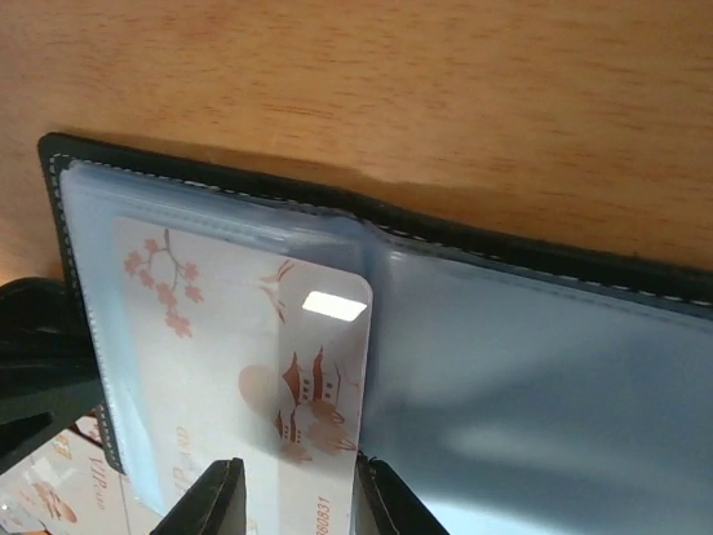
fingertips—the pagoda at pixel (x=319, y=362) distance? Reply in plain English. The gap between the jaw tips and the pagoda at pixel (x=319, y=362) is about 0.03 meters.
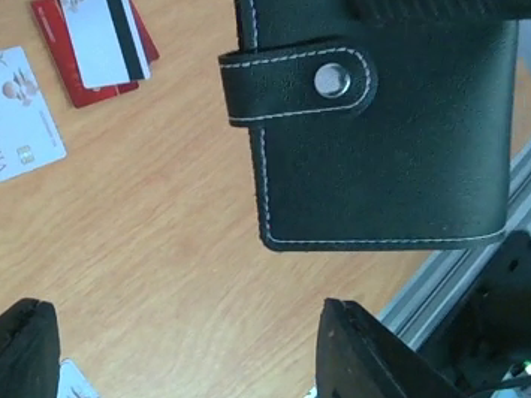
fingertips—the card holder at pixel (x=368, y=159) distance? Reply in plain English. The gap between the jaw tips and the card holder at pixel (x=368, y=159) is about 0.09 meters.
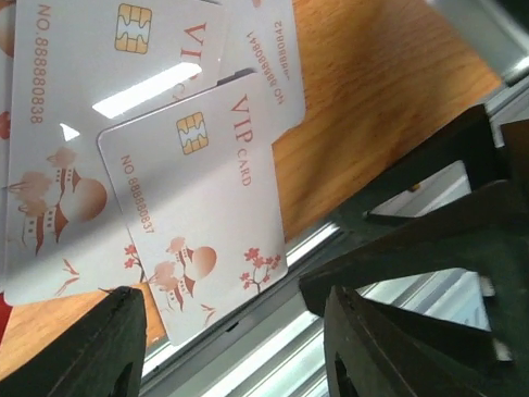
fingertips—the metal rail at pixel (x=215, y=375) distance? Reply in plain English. The gap between the jaw tips and the metal rail at pixel (x=215, y=375) is about 0.09 meters.
